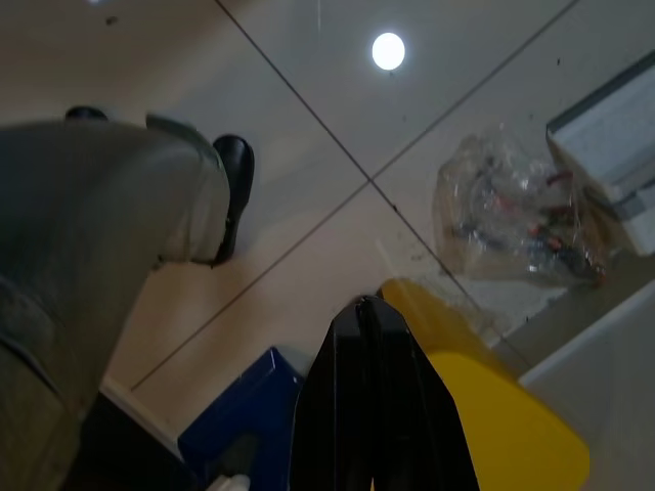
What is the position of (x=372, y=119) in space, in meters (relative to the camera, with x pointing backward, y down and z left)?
(-0.620, -0.179, -0.067)

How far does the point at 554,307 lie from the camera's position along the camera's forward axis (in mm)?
684

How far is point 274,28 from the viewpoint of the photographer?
0.582 meters

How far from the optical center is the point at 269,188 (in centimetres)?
64.5

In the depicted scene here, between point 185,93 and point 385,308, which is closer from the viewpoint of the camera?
point 385,308

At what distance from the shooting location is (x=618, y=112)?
58.4 centimetres

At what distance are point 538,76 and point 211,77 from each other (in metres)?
0.476

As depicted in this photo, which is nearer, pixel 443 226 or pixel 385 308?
pixel 385 308

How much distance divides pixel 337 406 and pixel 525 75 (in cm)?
66.0

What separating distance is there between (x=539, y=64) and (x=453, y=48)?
12.8 cm

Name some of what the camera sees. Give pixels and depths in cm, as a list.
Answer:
- flat yellow sheet [491,399]: 44.8 cm

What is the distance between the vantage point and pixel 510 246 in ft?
2.052

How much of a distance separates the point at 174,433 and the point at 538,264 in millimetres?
689

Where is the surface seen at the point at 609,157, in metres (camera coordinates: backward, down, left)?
(-0.580, -0.115, -0.397)

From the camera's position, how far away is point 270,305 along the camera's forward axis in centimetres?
69.2

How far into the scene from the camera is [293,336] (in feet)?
2.304

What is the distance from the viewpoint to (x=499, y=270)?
2.091 ft
